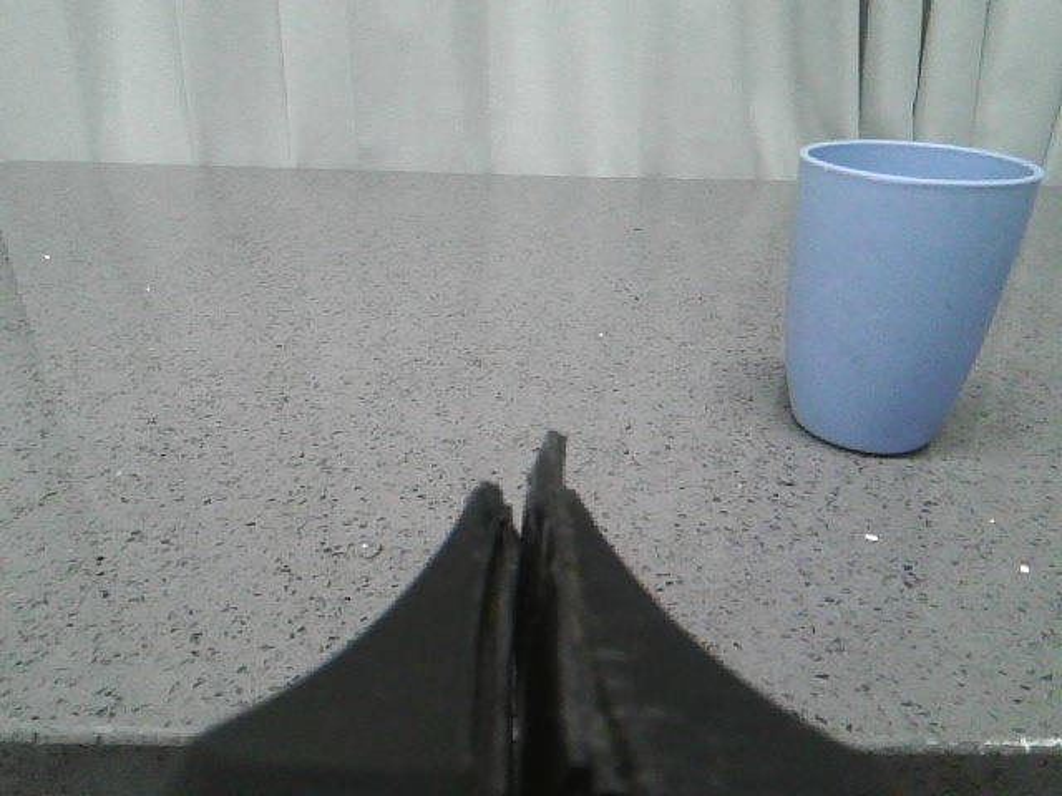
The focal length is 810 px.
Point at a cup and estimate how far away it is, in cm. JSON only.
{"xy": [896, 291], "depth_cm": 27.2}
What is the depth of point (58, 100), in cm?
74.4
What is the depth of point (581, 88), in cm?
74.1
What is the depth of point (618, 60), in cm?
72.8
